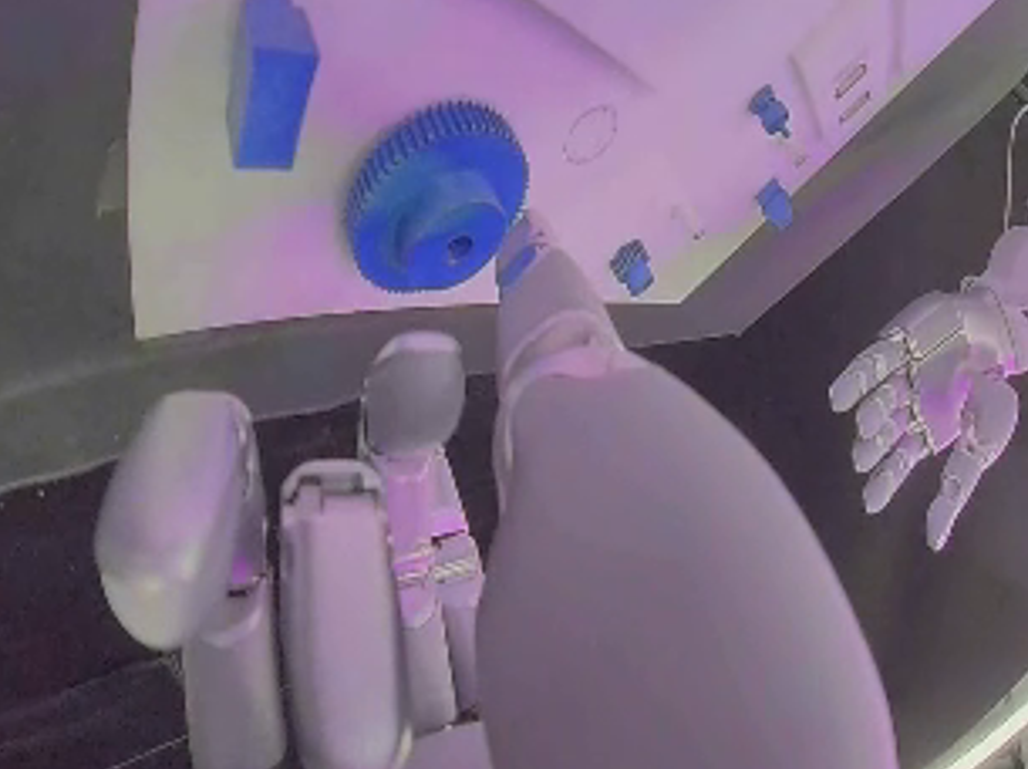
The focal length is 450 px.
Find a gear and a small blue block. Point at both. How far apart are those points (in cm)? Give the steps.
Gear: at (439, 197), depth ≈ 11.9 cm
Small blue block: at (271, 75), depth ≈ 6.1 cm
Difference in the image plane ≈ 2.0 cm
Depth difference = 11.9 − 6.1 = 5.8 cm
Straight-line distance = √(difference in the image plane² + depth difference²) = √(2.0² + 5.8²) = 6.1 cm
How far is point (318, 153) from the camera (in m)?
0.11
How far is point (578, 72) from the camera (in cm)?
12.8
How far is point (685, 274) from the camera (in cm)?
34.7
